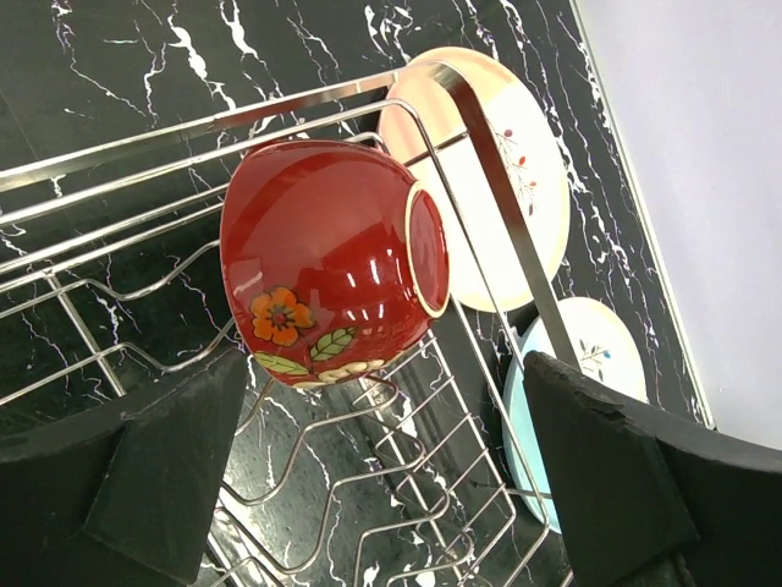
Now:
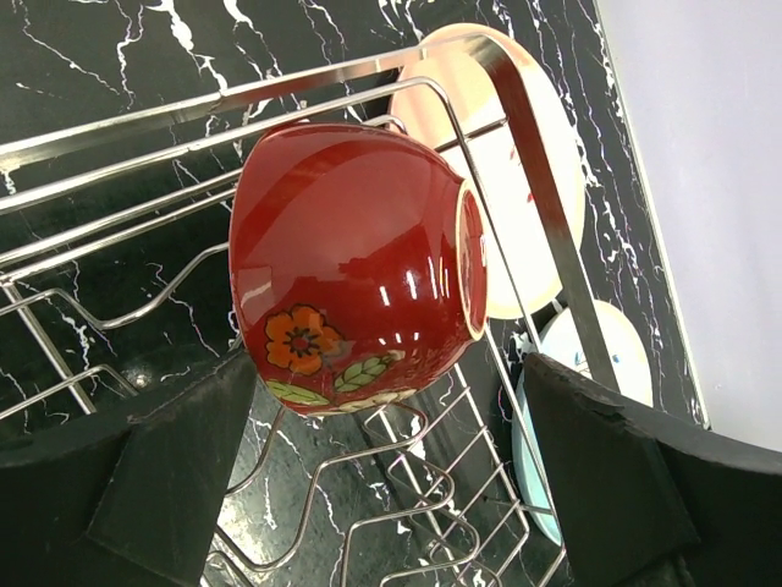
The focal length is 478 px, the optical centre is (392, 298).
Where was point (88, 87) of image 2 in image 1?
[121, 110]
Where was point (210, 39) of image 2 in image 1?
[221, 68]
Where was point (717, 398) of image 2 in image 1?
[723, 400]
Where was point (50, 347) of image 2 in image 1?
[83, 327]
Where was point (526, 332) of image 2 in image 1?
[514, 326]
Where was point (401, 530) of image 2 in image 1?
[394, 503]
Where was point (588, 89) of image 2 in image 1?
[573, 103]
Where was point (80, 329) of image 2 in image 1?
[111, 309]
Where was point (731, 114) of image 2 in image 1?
[715, 122]
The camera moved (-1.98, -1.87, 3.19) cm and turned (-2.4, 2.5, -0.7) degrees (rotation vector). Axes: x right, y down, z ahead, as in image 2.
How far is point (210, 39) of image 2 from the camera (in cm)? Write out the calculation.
Same point in image 1: (221, 68)
Lens distortion: small
Without the rotation = (221, 68) rotated by (2.4, -2.5, 0.7) degrees = (196, 36)
Disparity in x = 196 - 210 = -14 px
Pixels from centre = 196 - 392 = -196 px
Depth = (focal length · move right - pixels from centre · move ahead) / disparity = (478 · (-1.98) - (-196) · 3.19) / (-14) = (-946.44 - (-625.24)) / (-14) = -321.2 / (-14) = 22.9 cm
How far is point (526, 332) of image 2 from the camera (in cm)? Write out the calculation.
Same point in image 1: (514, 326)
Lens distortion: small
Without the rotation = (514, 326) rotated by (2.4, -2.5, 0.7) degrees = (492, 307)
Disparity in x = 492 - 526 = -34 px
Pixels from centre = 492 - 392 = 100 px
Depth = (focal length · move right - pixels from centre · move ahead) / disparity = (478 · (-1.98) - 100 · 3.19) / (-34) = (-946.44 - 319) / (-34) = -1265.44 / (-34) = 37.2 cm
